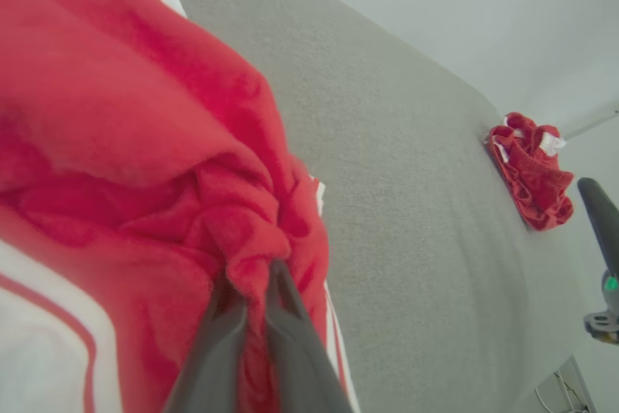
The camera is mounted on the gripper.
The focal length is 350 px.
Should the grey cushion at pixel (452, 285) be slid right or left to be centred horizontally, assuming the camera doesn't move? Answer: left
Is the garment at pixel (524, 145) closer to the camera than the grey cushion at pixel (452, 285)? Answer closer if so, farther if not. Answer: farther
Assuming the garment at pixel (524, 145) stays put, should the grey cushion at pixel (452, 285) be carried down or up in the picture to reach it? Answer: up
